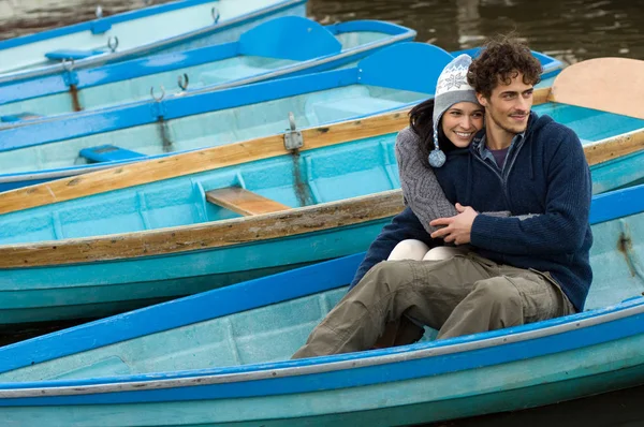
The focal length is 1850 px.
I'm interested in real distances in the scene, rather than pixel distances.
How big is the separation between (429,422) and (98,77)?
10.1m

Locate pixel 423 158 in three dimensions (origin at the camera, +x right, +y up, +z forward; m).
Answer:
(0.43, 0.24, 7.90)

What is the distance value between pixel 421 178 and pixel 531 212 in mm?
537

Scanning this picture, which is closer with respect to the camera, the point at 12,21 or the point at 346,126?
the point at 346,126

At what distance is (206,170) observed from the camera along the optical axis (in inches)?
466

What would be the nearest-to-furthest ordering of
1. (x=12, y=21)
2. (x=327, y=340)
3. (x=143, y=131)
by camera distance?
(x=327, y=340), (x=143, y=131), (x=12, y=21)

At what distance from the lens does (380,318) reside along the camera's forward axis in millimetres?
7628

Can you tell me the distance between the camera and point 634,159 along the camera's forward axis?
11.9 m

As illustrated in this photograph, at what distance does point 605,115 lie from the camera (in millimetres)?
13498

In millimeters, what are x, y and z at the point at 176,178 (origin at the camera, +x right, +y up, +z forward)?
(-919, 220, 11711)

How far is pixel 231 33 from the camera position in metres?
21.6

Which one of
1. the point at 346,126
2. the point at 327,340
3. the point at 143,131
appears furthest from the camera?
the point at 143,131

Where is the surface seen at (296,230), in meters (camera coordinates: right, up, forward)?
(-0.14, -0.10, 10.63)

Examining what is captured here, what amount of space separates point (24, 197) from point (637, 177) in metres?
3.97

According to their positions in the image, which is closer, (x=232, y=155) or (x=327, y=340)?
(x=327, y=340)

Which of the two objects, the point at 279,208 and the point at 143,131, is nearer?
the point at 279,208

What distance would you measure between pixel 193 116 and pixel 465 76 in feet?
24.7

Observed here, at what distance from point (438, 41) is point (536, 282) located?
60.0 ft

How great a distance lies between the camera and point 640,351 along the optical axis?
27.0 feet

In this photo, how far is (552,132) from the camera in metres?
7.40

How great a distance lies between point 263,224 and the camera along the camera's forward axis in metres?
10.5

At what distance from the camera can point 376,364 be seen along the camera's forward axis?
7.44m

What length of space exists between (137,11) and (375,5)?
9817 mm
